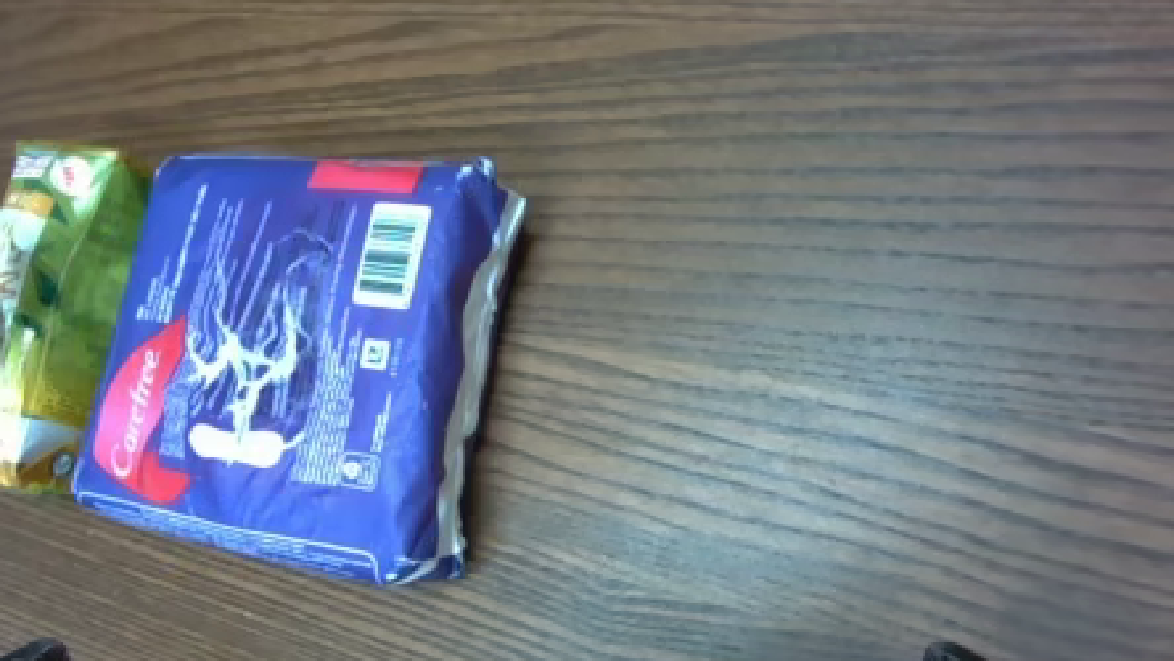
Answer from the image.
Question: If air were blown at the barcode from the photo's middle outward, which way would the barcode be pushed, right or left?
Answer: left

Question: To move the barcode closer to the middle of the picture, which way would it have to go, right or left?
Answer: right

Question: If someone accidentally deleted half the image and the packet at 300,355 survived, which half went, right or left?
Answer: right

